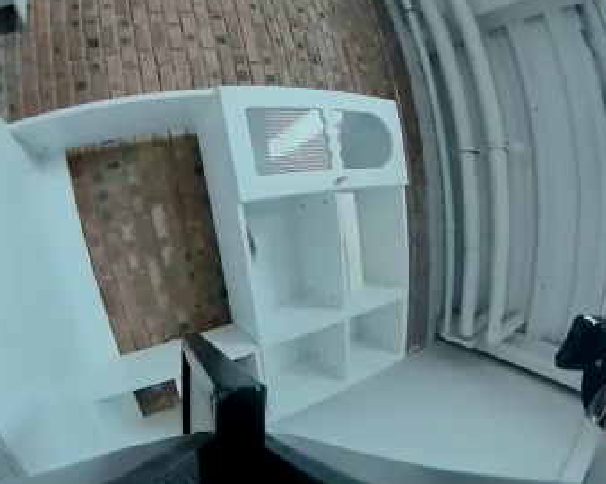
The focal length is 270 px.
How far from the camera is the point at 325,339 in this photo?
1.036 meters

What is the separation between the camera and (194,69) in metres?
0.924

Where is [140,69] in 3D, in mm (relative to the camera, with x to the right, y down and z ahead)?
(-528, -655, 817)

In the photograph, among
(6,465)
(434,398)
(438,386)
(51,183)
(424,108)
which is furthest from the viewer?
(424,108)

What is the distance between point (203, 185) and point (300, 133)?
392 mm

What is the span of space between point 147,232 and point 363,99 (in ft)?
2.789

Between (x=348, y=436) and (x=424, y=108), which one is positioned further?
(x=424, y=108)

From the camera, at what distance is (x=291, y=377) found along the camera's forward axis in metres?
1.002

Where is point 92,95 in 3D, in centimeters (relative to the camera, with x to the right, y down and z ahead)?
(-66.8, -54.6, 72.9)

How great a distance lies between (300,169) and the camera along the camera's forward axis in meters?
0.797

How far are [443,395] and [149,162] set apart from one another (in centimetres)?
158.5

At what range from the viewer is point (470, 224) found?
141.1 cm

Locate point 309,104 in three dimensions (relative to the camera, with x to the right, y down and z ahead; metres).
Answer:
(0.030, -0.399, 0.799)

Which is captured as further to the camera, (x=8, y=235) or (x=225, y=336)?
(x=225, y=336)

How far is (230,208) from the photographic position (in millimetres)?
750

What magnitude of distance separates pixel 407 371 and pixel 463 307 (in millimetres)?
478

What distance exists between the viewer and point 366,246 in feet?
3.878

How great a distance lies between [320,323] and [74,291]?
2.621 ft

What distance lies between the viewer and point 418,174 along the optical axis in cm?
162.5

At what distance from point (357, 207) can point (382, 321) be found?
503 mm

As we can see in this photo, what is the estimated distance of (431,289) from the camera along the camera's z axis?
1.750 m

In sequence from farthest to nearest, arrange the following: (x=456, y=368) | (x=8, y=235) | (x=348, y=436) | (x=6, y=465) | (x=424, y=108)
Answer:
(x=424, y=108)
(x=456, y=368)
(x=348, y=436)
(x=8, y=235)
(x=6, y=465)

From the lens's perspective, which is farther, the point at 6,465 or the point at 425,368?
the point at 425,368
